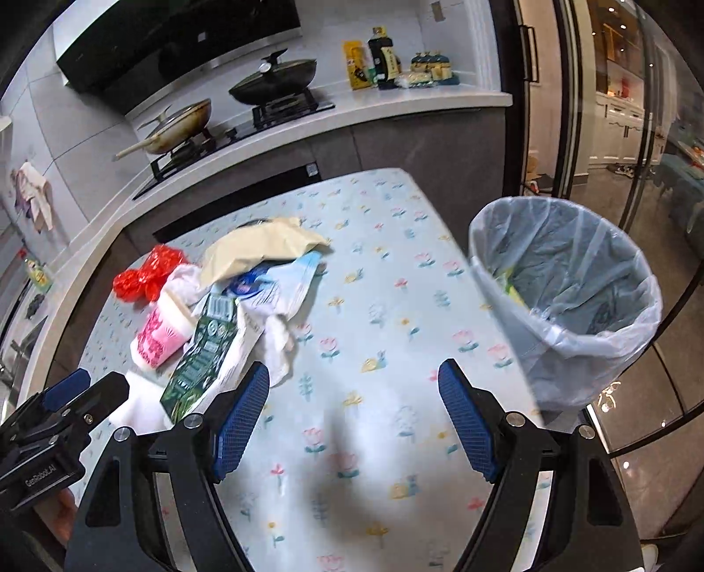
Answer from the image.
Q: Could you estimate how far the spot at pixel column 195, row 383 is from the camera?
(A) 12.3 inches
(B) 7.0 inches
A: (B) 7.0 inches
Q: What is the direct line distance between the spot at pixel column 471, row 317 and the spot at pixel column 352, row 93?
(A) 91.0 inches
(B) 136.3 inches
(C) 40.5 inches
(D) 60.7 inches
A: (C) 40.5 inches
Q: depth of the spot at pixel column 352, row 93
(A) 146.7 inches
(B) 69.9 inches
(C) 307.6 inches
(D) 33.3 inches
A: (D) 33.3 inches
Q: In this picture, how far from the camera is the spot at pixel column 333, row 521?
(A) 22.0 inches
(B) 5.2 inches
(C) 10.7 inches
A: (B) 5.2 inches
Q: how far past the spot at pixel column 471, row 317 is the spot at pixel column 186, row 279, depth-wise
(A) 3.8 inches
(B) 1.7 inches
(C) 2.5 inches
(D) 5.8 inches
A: (A) 3.8 inches
